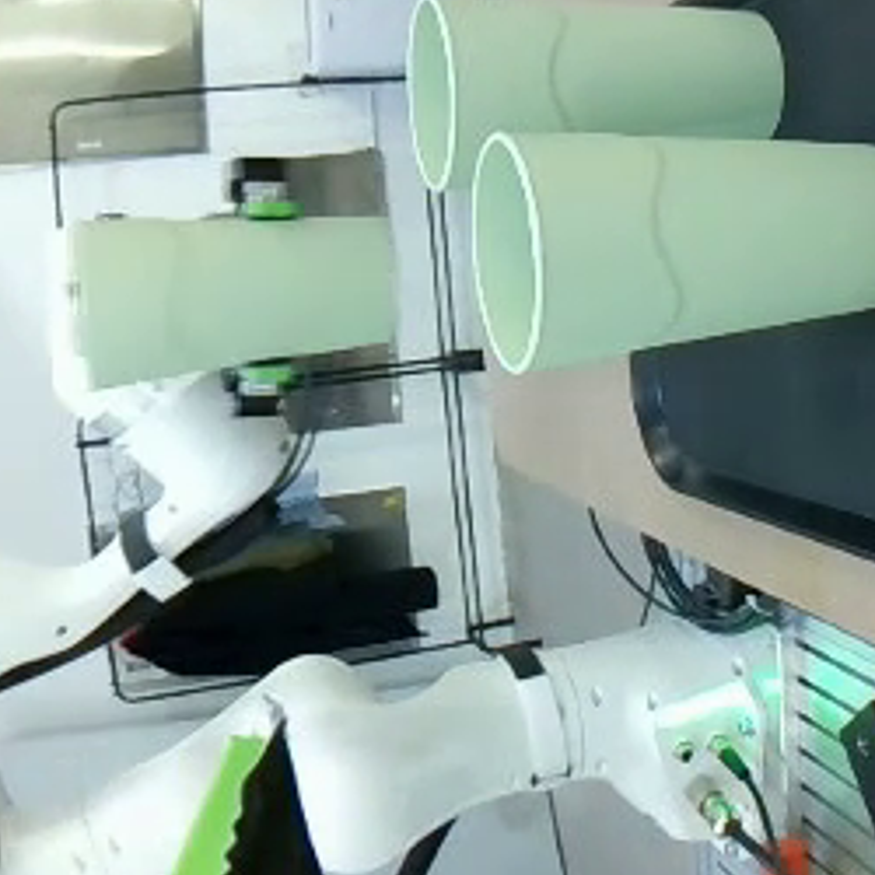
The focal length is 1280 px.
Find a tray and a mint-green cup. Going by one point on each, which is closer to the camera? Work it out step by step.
Tray: pixel (834, 432), depth ≈ 56.0 cm
Mint-green cup: pixel (617, 246), depth ≈ 42.5 cm
Compare the depths: 42.5 < 56.0
Answer: mint-green cup
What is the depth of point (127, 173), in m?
3.913
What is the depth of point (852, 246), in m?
0.470
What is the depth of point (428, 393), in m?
4.287
